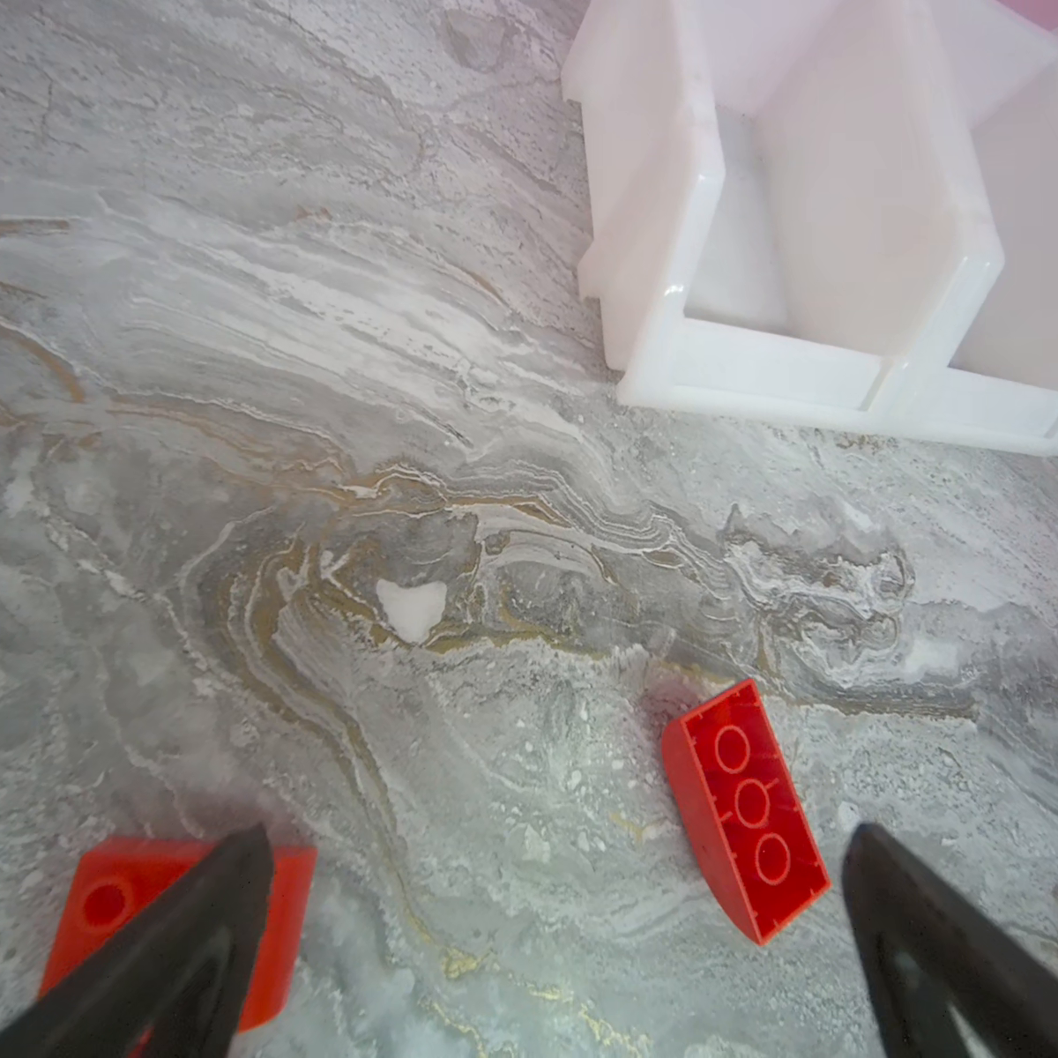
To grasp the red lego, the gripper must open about 3.8 cm.
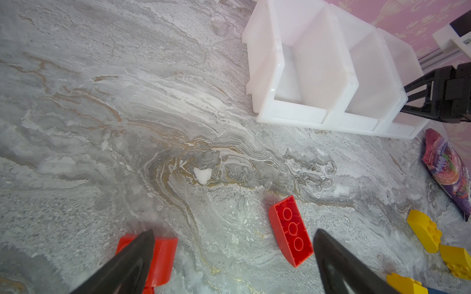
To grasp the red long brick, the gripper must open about 3.8 cm.
